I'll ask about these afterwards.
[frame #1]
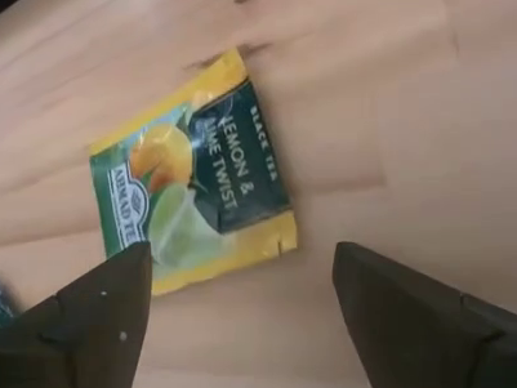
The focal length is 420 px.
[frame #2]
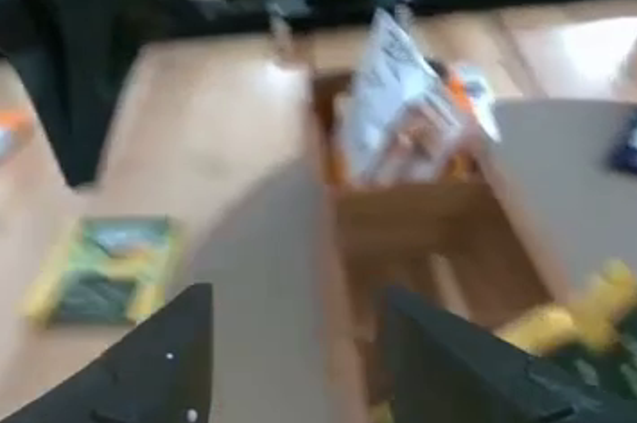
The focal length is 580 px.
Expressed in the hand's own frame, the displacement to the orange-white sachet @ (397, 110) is 2 inches right, 0 inches up and 5 inches forward.
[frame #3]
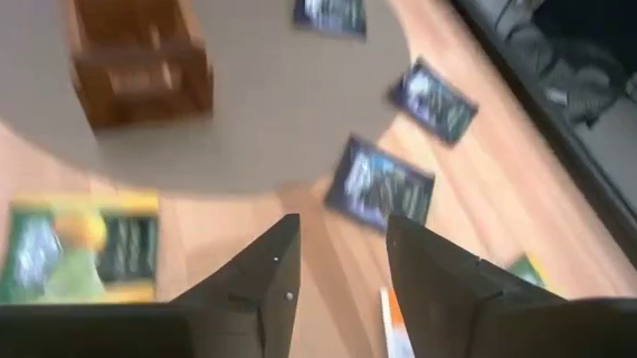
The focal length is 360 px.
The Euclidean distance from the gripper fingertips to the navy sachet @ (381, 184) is 7 inches.
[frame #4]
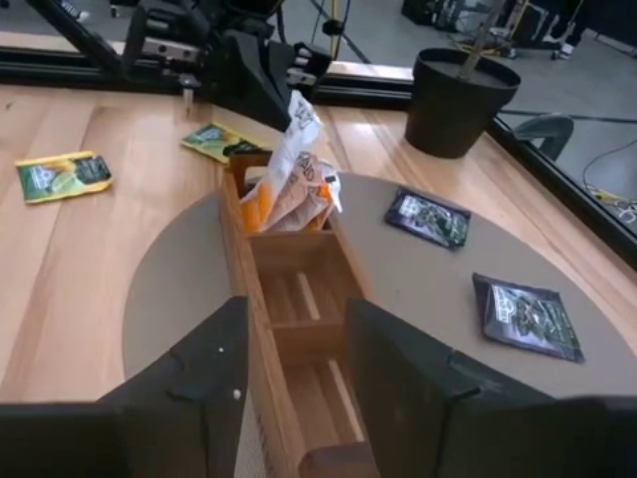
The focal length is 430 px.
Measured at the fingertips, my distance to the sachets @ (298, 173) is 8 inches.
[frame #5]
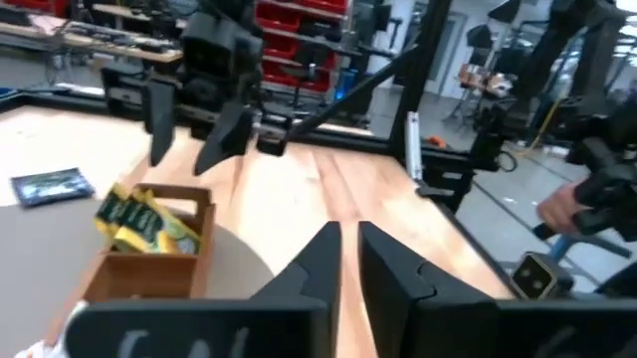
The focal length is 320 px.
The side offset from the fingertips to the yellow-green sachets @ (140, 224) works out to 6 inches left.
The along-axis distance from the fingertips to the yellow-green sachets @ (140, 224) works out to 5 inches.
